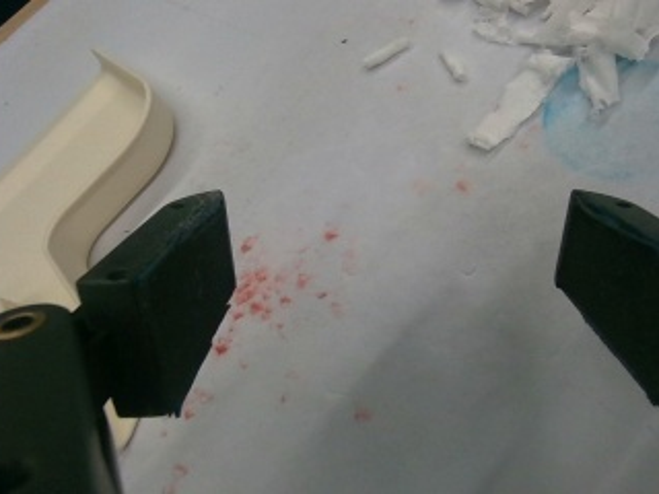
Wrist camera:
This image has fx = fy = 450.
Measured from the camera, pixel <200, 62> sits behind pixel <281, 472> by 4 inches.
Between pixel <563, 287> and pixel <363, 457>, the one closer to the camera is pixel <563, 287>.
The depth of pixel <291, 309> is 6 inches.
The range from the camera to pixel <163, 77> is 9 inches.
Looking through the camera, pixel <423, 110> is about 6 inches away.
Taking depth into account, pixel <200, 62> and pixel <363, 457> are 8 inches apart.
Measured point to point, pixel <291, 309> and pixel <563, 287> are 3 inches apart.
